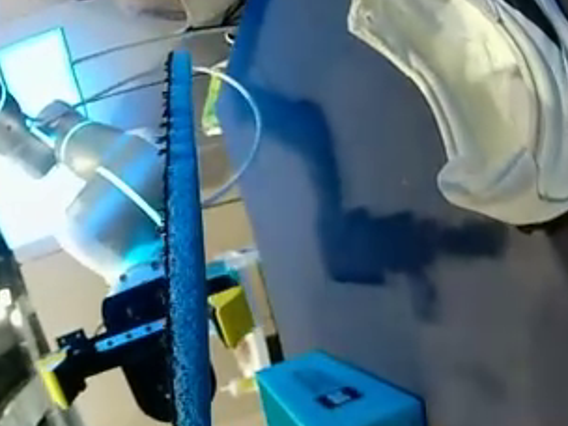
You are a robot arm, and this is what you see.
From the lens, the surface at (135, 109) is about 210.1 cm away.
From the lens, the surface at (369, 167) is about 44.8 cm away.
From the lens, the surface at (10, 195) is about 166.9 cm away.
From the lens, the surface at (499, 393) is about 28.9 cm away.
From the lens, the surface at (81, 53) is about 186.7 cm away.
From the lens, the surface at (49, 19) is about 193.2 cm away.
